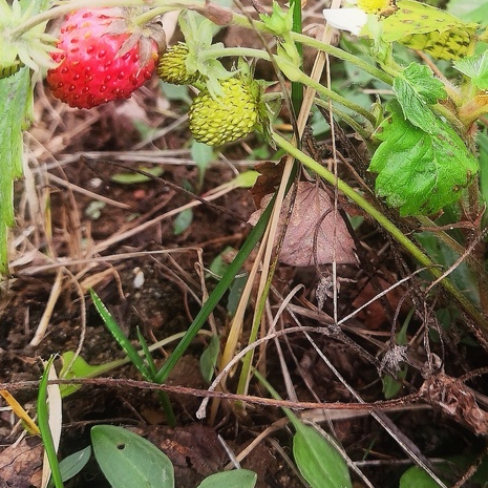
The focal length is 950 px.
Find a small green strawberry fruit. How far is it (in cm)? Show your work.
Location: (228, 110)
Opposite edges: (191, 135), (261, 86)
Size in pixels = sqrt((261 - 191)^2 + (135 - 86)^2) = 85 px
Physical size ≈ 1.2 cm
Depth = focal length * physical size / size in pixels = 950 * 1.2 / 85 = 13.4 cm
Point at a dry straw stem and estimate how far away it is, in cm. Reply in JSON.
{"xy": [309, 101], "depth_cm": 16.4}
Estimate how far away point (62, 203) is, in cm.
21.2
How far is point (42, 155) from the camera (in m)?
0.217
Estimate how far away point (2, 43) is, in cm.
12.7
